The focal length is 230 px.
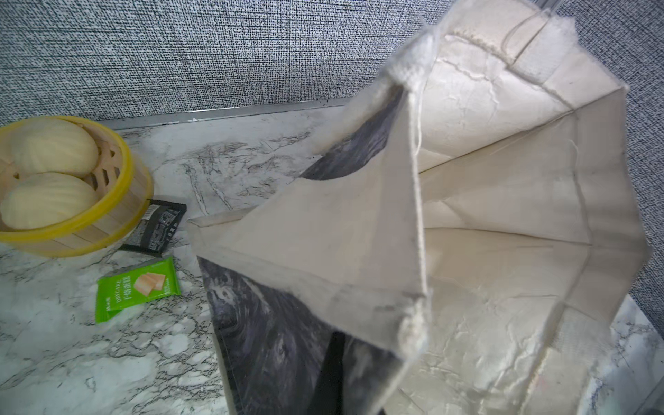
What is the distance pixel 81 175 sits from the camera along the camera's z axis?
0.977ft

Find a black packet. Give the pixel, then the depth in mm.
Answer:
(158, 229), 311 mm

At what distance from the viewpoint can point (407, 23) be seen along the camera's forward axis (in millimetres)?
484

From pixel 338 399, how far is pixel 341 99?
0.551 metres

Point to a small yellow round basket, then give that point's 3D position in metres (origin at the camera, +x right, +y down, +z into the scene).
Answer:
(118, 201), at (-0.269, -0.010, 0.282)

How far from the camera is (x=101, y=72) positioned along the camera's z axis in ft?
1.132

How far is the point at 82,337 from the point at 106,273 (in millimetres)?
68

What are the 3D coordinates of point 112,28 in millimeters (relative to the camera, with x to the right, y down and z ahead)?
(-308, -231, 315)

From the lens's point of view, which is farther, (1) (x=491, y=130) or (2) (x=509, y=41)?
(1) (x=491, y=130)

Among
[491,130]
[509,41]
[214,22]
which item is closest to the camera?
[509,41]

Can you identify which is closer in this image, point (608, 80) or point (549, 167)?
point (608, 80)

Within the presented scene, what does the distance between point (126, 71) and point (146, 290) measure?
0.314m

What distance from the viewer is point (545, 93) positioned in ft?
0.475

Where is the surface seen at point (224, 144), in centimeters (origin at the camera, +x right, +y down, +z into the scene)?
(-20.1, -10.9, 40.7)

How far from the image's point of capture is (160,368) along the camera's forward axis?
269 mm

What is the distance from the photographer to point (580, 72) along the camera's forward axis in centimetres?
13.2

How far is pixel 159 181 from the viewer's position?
0.355m

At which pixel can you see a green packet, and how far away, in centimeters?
(139, 289), 28.2 centimeters

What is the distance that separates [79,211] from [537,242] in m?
0.492

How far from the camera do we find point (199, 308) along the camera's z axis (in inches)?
11.88
